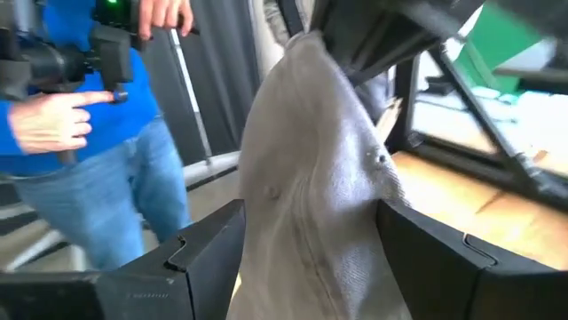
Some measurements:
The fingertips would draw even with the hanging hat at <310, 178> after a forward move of 0.011 m.
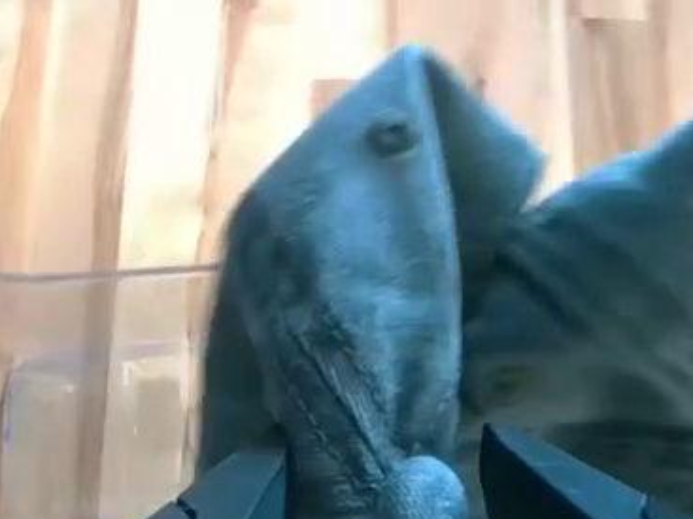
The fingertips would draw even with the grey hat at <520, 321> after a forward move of 0.033 m.
